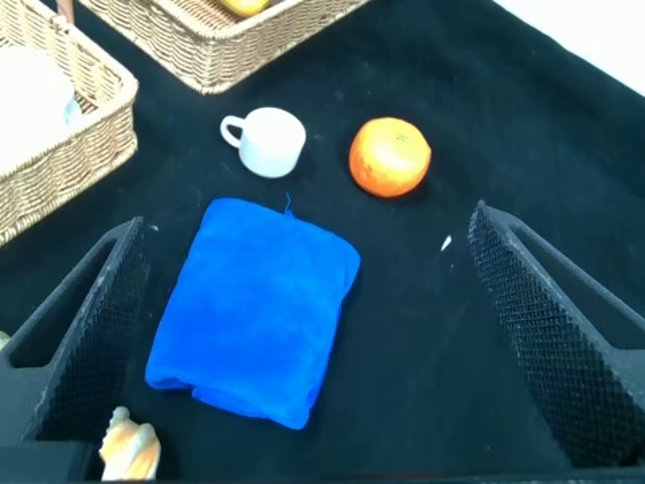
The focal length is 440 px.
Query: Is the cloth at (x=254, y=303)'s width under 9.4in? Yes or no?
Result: yes
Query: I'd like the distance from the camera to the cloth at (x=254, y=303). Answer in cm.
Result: about 29.6cm
